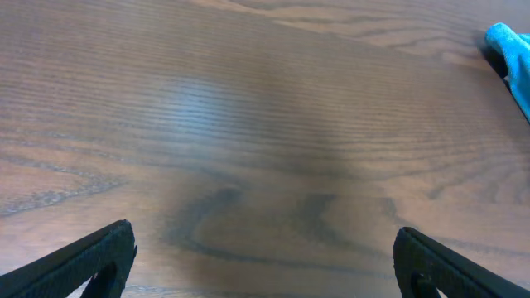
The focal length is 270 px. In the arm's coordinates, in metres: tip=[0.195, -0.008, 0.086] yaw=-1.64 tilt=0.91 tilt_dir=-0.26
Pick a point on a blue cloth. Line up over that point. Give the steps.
Blue cloth: pixel (508, 42)
Spot straight below the gripper: (226, 261)
Error right in the picture ≈ 0.326 m
Error up in the picture ≈ 0.255 m
Picture right, in the arm's axes = (cos(yaw), sin(yaw)) = (cos(-1.64), sin(-1.64)) = (-0.069, -0.998)
Picture up, in the arm's axes = (-sin(yaw), cos(yaw)) = (0.998, -0.069)
Move = error right · picture right + error up · picture up = 0.326 · (-0.069, -0.998) + 0.255 · (0.998, -0.069) = (0.232, -0.343) m
Goal = tip + move = (0.195, -0.008) + (0.232, -0.343) = (0.427, -0.351) m
Length of the move = √(0.232² + (-0.343)²) = 0.414 m
Already lined up (within 0.02 m)? 0.414 ≥ 0.02, so no
